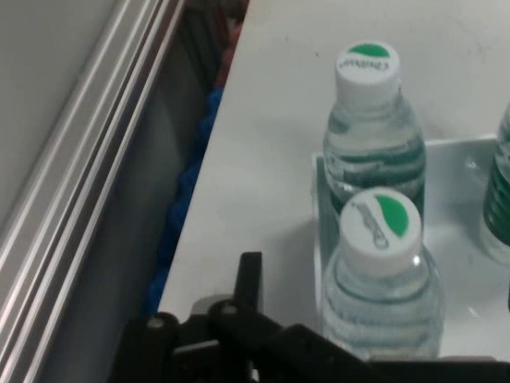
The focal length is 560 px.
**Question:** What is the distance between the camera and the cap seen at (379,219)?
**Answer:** 23.0 centimetres from the camera.

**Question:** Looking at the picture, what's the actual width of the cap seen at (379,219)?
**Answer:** I'd put it at 3.2 centimetres.

